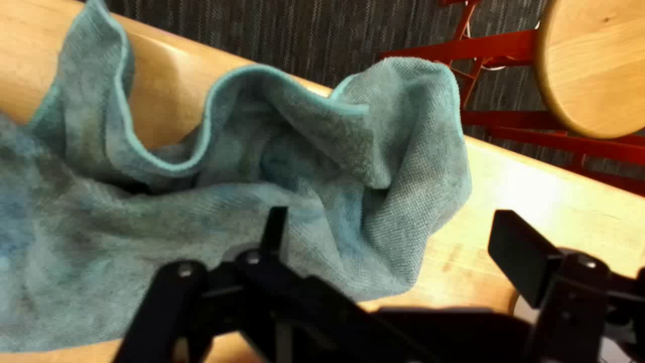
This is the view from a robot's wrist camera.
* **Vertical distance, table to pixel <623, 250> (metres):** 0.00
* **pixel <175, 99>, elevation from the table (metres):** 0.00
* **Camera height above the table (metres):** 0.24
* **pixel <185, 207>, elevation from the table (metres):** 0.04
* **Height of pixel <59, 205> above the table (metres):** 0.03
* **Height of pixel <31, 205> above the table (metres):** 0.03
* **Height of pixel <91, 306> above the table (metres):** 0.03
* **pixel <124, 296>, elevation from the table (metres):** 0.03
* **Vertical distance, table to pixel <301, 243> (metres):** 0.06
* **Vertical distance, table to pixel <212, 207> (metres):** 0.04
